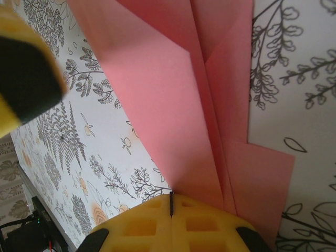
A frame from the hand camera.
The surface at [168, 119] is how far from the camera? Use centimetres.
The depth is 7.4 cm.
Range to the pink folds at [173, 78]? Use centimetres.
6.4 cm.
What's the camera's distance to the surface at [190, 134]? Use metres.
0.070 m.
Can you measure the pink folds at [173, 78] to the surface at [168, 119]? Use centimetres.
1.6 cm
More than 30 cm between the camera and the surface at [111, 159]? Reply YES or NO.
NO
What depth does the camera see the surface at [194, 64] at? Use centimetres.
It's 6.0 cm away.
